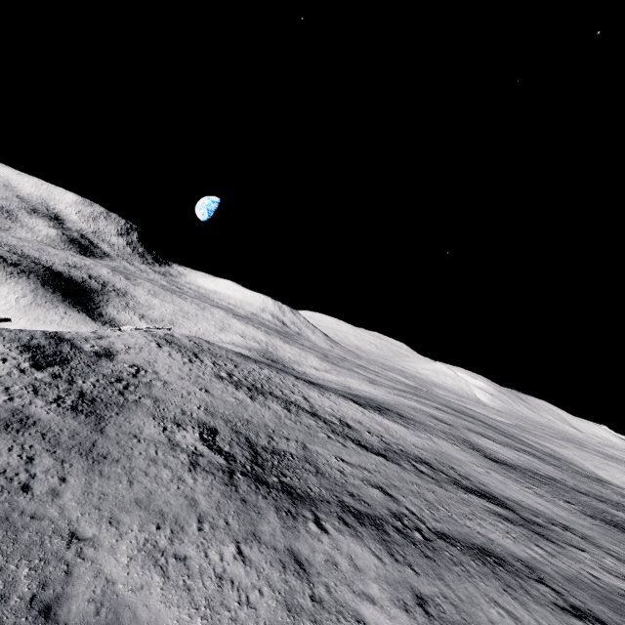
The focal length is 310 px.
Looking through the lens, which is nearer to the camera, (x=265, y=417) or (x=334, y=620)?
(x=334, y=620)

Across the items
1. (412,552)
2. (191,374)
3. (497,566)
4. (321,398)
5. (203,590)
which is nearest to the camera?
(203,590)

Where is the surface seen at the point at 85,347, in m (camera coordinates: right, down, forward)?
(-18.92, 2.89, 26.05)

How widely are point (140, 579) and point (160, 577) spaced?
1.60ft

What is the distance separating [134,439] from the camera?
15.1 m

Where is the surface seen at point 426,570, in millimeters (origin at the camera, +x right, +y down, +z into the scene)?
(4480, 10171, 12305)

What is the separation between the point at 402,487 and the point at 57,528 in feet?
60.9

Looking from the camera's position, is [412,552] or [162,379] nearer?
[412,552]

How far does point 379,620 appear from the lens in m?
9.14

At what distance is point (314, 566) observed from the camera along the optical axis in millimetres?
10461

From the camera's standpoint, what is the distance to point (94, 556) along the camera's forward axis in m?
8.14

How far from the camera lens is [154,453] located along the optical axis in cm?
1437

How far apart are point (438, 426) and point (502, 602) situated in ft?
158

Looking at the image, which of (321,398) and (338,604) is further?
(321,398)

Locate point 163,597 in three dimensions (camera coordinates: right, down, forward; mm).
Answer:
(-3652, 6981, 7664)

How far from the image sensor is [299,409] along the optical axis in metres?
31.9

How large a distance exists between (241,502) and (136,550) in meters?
4.55

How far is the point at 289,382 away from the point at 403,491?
25718 mm

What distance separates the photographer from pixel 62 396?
659 inches

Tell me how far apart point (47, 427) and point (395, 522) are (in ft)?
54.1

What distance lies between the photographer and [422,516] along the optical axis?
56.5ft

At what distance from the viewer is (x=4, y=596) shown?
6.50 m

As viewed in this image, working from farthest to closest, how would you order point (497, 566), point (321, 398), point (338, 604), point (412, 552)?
point (321, 398) > point (497, 566) > point (412, 552) > point (338, 604)
